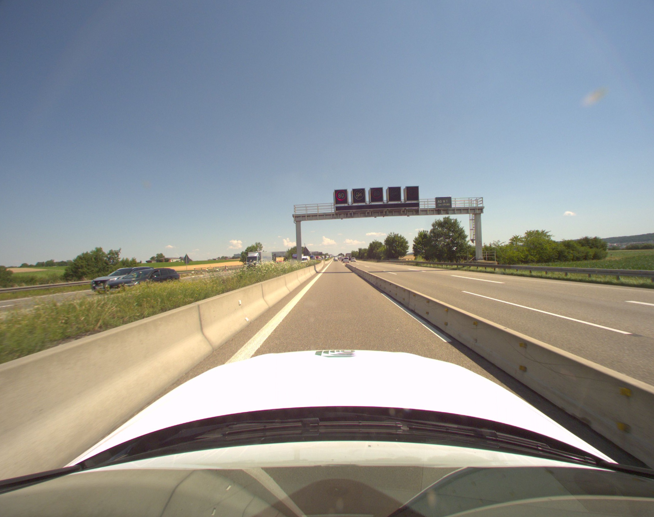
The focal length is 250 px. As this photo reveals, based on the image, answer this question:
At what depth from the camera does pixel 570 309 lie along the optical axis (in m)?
6.81

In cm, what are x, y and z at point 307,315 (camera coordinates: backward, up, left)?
(-663, -152, 52)

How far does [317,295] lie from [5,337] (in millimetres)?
8290

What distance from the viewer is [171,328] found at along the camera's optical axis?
11.2 ft

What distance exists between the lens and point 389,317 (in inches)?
243

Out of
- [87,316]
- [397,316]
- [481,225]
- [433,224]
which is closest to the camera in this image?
[87,316]

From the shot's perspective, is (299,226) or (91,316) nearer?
(91,316)

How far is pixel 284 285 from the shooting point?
1074cm

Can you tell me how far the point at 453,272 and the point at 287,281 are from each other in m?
17.4

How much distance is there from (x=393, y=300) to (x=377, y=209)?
18854 mm

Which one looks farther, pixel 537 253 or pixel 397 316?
pixel 537 253

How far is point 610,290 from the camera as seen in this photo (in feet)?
32.4

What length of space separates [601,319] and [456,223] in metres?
54.2

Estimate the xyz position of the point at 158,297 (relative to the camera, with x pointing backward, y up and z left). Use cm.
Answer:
(-536, -82, 362)

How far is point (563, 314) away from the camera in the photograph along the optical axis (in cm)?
613

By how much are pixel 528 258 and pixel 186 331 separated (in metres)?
73.8

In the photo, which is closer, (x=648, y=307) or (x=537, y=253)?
(x=648, y=307)

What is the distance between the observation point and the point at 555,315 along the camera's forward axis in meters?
6.09

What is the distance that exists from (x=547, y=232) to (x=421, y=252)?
29.8 m

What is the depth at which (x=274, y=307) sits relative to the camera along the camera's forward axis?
7.83 meters

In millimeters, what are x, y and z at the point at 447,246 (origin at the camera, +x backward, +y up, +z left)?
(-53868, 2575, -26815)

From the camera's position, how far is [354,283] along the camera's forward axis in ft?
49.4

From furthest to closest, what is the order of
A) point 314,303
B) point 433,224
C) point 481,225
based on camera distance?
point 433,224 > point 481,225 > point 314,303
